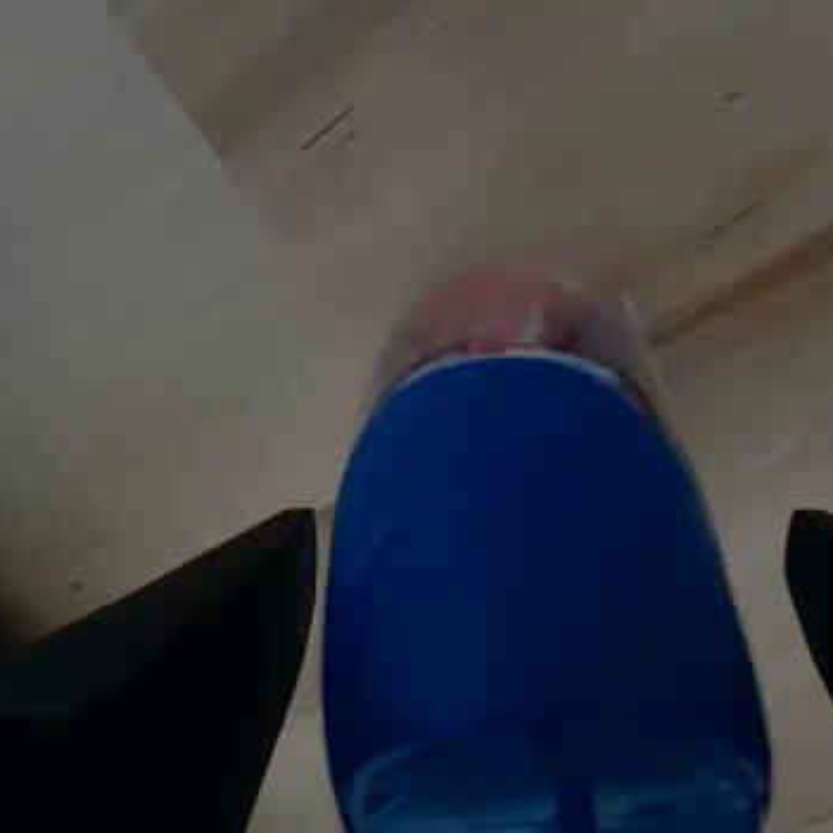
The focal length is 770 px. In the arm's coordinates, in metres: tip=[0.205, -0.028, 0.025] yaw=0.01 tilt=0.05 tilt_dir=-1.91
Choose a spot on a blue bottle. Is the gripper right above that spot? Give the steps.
Blue bottle: pixel (542, 703)
Where the gripper would land: (562, 547)
Offset right in the picture ≈ -0.004 m
Offset up in the picture ≈ 0.008 m (measured parallel to the ground, though from here the point appears below the landing spot)
Picture right, in the arm's axes = (cos(yaw), sin(yaw)) = (cos(0.01), sin(0.01)) = (1.000, 0.010)
Picture up, in the arm's axes = (-sin(yaw), cos(yaw)) = (-0.010, 1.000)
Move = offset right · picture right + offset up · picture up = -0.004 · (1.000, 0.010) + 0.008 · (-0.010, 1.000) = (-0.004, 0.008) m
Goal = tip + move = (0.205, -0.028) + (-0.004, 0.008) = (0.201, -0.020) m
Length of the move = √((-0.004)² + 0.008²) = 0.009 m
Lined up (within 0.02 m)? 0.009 < 0.02, so yes
